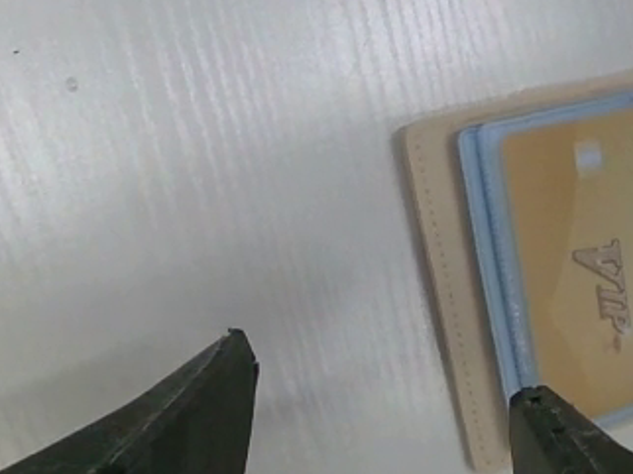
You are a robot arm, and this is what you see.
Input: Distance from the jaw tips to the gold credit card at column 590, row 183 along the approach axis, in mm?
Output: 85 millimetres
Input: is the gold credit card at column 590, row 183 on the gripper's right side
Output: yes
